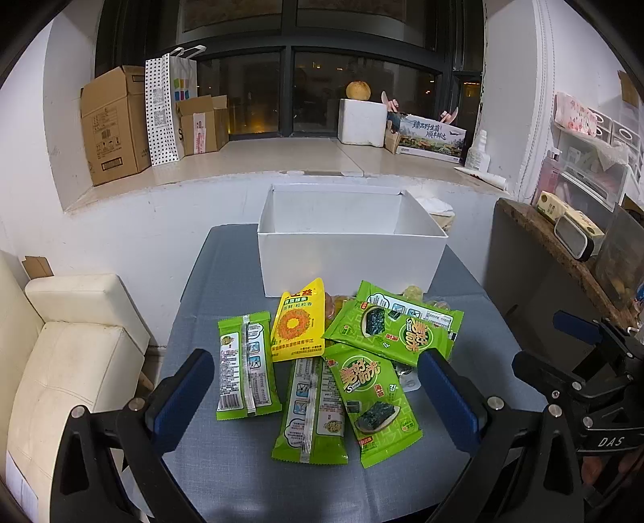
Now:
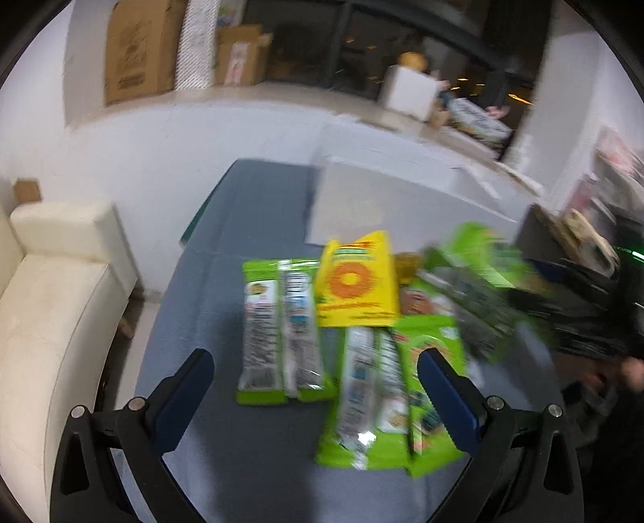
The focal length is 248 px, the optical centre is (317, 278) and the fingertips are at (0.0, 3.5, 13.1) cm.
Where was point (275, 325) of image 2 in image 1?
[238, 365]
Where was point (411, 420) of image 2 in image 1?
[350, 424]
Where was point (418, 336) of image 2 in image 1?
[347, 359]
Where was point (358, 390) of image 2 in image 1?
[301, 405]
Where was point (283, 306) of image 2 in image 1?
[244, 350]
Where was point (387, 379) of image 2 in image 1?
[323, 395]
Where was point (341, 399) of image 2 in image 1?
[289, 412]
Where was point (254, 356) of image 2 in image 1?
[225, 387]
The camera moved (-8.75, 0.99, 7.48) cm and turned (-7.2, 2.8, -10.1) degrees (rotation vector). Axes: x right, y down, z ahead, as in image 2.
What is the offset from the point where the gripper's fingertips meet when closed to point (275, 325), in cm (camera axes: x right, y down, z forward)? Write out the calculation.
Same point in image 1: (238, 365)
Lens distortion: too large to triangulate
Depth by eye ~ 21.1 cm
Right of the camera ~ -3.7 cm
Down from the camera ~ 4.1 cm
Offset = (right, down, depth) - fingertips = (-3.7, 4.1, 21.1) - (0.0, 3.5, 13.1) = (-3.7, 0.6, 8.0) cm
Between the fingers? no
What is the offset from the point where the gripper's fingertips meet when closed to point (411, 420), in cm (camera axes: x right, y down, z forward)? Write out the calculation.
Same point in image 1: (350, 424)
Lens distortion: too large to triangulate
Depth by eye ~ 17.5 cm
Right of the camera ~ 7.9 cm
Down from the camera ~ 12.0 cm
Offset = (right, down, depth) - fingertips = (7.9, 12.0, 17.5) - (0.0, 3.5, 13.1) = (7.9, 8.5, 4.4) cm
Between the fingers? no
